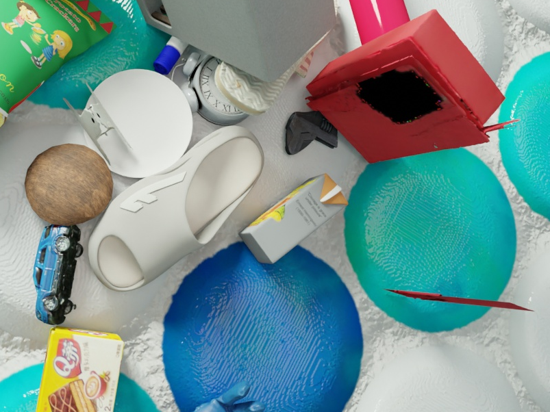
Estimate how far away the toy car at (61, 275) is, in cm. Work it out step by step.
Edges: (62, 225), (49, 324)
Real size ~ 11.7 cm
Size in the image = sqrt((62 - 49)**2 + (324 - 225)**2) = 100 px
Focal length ~ 630 px
Depth = focal length * real size / size in the image = 630 * 11.7 / 100 = 73.7 cm
